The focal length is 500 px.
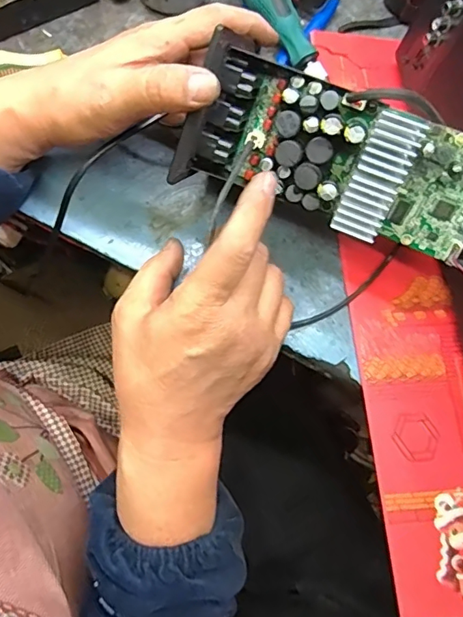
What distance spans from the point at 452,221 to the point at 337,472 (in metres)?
0.259

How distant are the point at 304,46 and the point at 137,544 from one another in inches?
14.65

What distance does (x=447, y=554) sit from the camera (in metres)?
0.339

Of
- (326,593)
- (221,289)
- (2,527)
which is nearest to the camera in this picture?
(221,289)

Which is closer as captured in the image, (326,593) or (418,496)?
(418,496)

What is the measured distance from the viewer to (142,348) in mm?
293

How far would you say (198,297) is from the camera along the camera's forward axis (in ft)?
0.899

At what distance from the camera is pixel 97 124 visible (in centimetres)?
27.5

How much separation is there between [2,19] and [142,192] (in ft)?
0.594

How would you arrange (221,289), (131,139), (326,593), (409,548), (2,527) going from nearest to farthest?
(221,289), (2,527), (409,548), (131,139), (326,593)

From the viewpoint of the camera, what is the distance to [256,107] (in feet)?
0.983

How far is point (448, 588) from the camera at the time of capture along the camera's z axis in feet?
1.102

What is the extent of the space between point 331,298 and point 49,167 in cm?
23.4

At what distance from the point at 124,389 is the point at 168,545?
0.316ft

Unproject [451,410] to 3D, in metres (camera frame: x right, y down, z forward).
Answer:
(0.146, 0.065, 0.358)

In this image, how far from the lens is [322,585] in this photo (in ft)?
1.457

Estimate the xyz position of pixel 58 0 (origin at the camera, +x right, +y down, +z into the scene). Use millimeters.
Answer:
(-141, -252, 373)

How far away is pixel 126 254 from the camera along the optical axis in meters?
0.359

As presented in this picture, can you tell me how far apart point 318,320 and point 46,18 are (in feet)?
1.080

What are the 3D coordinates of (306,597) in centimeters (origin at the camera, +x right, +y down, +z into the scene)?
(5.9, 23.1, 44.5)

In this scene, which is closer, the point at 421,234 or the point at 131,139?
the point at 421,234

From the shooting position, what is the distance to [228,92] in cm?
27.6

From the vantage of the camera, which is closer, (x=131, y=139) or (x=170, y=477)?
(x=170, y=477)
